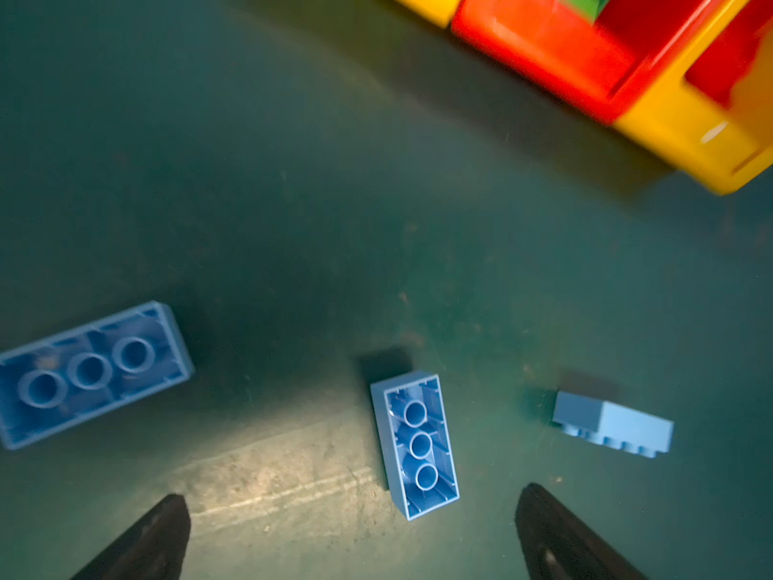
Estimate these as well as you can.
### what sideways direction should the light blue lego at pixel x=606, y=424 move in to be centred in the image horizontally?
a) right b) left
b)

### left or right: which way should the yellow plastic bin at pixel x=722, y=139 move to be centred horizontally in the shot?
a) left b) right
a)

### do the fingertips undershoot the light blue lego at pixel x=606, y=424 when the gripper goes 20 centimeters forward?
a) No b) Yes
a)

### Does the yellow plastic bin at pixel x=722, y=139 need to move down or up in the image so that it reaches the light blue lego at pixel x=606, y=424?
a) down b) up
a)

